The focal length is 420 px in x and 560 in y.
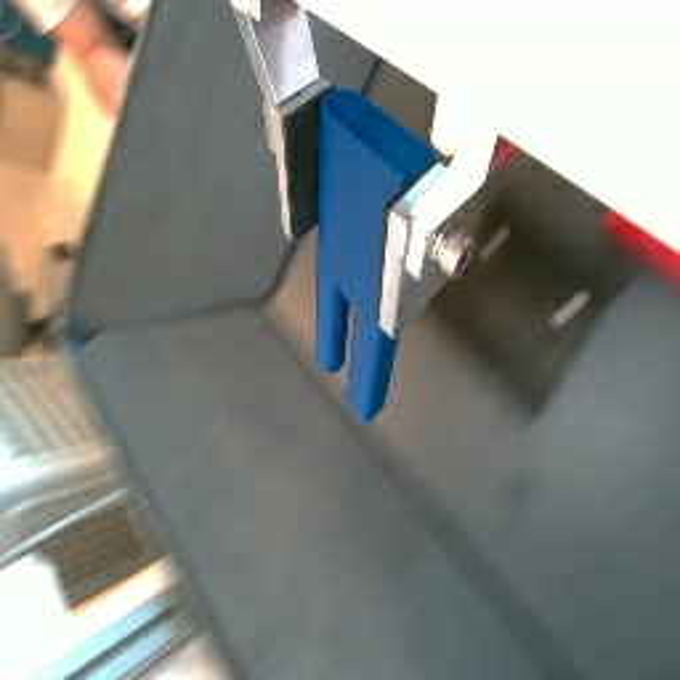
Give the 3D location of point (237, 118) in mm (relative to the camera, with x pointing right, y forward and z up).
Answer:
(-100, 438, 177)

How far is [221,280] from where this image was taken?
19.56 inches

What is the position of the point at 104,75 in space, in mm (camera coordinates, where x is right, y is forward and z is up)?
(-388, 701, 339)

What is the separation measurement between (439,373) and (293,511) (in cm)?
17.7

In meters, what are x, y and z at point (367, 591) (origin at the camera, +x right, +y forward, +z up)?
(0.033, 0.380, -0.173)

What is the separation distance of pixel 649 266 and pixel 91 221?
1.767 feet

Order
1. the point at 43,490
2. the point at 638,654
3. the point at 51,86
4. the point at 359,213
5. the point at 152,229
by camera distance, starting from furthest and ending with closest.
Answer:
the point at 51,86
the point at 43,490
the point at 152,229
the point at 638,654
the point at 359,213

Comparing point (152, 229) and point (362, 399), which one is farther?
point (152, 229)

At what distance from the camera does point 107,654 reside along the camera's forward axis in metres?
0.372

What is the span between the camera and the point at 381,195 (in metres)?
0.121

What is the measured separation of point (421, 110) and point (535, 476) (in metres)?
0.285

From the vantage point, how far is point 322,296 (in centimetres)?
17.4

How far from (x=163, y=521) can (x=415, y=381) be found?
273 mm

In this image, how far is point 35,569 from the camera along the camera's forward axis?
0.393 m

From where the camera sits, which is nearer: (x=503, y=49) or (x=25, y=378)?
(x=503, y=49)

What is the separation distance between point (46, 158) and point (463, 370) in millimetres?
2180

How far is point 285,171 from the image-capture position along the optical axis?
0.448 feet

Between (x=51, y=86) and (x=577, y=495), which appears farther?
(x=51, y=86)

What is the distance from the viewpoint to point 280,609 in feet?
1.226

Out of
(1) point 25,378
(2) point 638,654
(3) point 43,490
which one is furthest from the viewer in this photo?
(1) point 25,378

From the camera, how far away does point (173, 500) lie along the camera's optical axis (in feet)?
1.359

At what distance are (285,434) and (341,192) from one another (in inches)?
13.08

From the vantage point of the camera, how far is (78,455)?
36.76 inches
